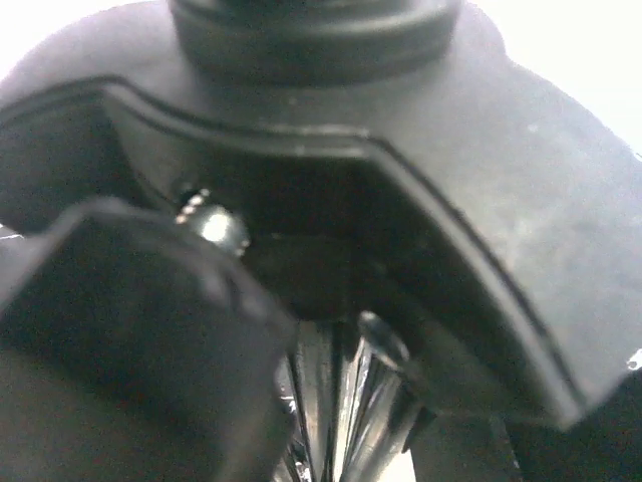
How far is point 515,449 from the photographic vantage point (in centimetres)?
5.7

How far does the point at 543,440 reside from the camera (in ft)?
0.165

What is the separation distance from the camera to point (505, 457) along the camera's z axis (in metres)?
0.060
